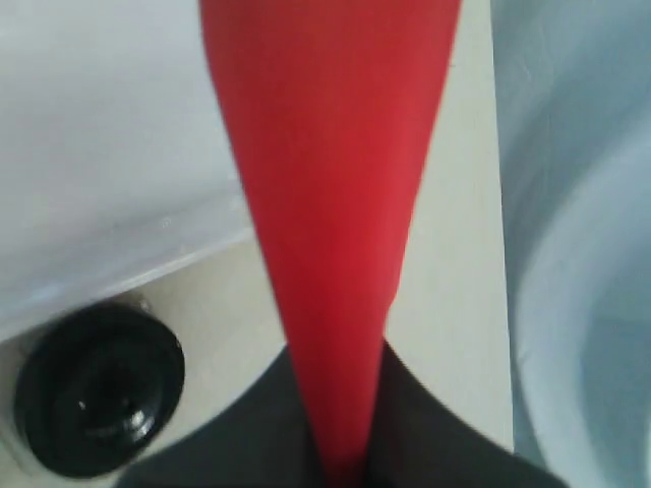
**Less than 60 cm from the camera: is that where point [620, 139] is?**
No

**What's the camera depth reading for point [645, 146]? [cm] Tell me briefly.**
82.4 cm or so.

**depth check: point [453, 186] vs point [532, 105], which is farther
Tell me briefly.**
It would be point [532, 105].

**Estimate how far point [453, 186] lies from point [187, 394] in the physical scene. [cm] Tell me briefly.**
29.5 cm or so.

